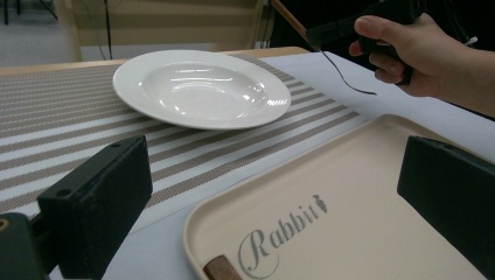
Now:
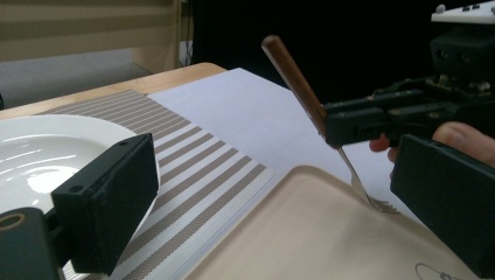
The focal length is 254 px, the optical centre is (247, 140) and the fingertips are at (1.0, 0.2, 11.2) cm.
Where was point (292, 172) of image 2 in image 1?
[380, 119]
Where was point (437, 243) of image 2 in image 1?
out of view
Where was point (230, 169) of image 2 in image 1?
[328, 111]
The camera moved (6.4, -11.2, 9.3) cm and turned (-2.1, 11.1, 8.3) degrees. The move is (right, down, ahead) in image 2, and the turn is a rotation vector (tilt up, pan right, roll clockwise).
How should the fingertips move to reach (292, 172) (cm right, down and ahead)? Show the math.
Match in image 1: (380, 119)
Lens distortion: small
Without the rotation = (380, 119) rotated by (2.1, -11.1, -8.3) degrees = (318, 97)
Shift in y = 97 - 172 = -75 px
Pixels from centre = 97 - 140 = -43 px
Depth = (focal length * move down - pixels from centre * move ahead) / shift = (254 * (-11.2) - (-43) * 9.3) / (-75) = (-2844.8 - (-399.9)) / (-75) = -2444.9 / (-75) = 32.6 cm
Right of the camera = (x - centre x) * depth / focal length = (292 - 247) * 32.6 / 254 = 5.8 cm
Down from the camera = (y - centre y) * depth / focal length = (172 - 140) * 32.6 / 254 = 4.1 cm
From the fingertips = (right, down, depth) - fingertips = (5.8, 4.1, 32.6) - (1.0, 0.2, 11.2) = (4.8, 3.9, 21.4) cm
Between the fingers? no
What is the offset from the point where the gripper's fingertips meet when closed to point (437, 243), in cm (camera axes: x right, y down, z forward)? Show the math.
Match in image 1: out of view, so can't triangulate
Depth: about 26.7 cm
Right of the camera: about 20.2 cm
Down from the camera: about 11.0 cm
From the fingertips = (right, down, depth) - fingertips = (20.2, 11.0, 26.7) - (1.0, 0.2, 11.2) = (19.2, 10.8, 15.5) cm
Between the fingers? no
